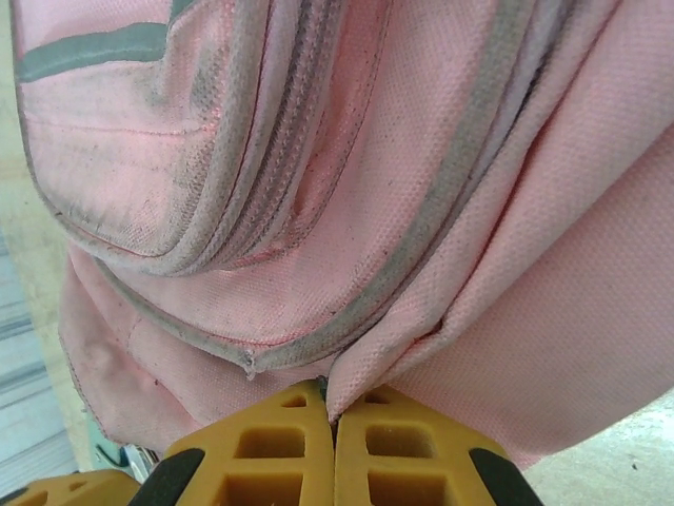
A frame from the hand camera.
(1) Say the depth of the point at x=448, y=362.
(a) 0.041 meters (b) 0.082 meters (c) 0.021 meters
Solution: (b) 0.082 meters
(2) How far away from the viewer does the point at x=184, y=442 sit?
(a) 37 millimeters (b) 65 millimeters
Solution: (b) 65 millimeters
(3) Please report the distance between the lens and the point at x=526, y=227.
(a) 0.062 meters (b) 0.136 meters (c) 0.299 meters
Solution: (a) 0.062 meters
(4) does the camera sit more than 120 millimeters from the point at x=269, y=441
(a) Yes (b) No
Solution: (b) No
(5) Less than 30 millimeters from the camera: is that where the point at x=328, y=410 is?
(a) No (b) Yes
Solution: (a) No
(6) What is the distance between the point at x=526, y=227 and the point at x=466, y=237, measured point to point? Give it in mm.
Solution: 9 millimeters
